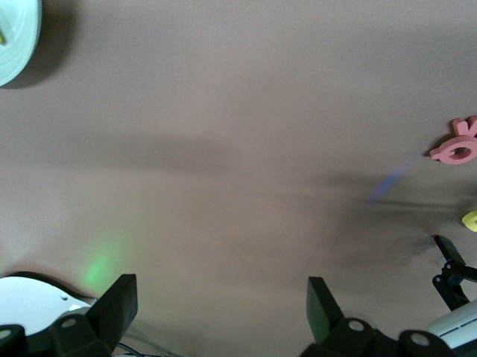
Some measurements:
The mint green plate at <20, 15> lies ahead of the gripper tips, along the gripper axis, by 8 cm.
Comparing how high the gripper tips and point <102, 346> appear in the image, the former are higher.
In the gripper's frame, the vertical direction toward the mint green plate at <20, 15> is up.
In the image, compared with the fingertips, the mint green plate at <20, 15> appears higher.
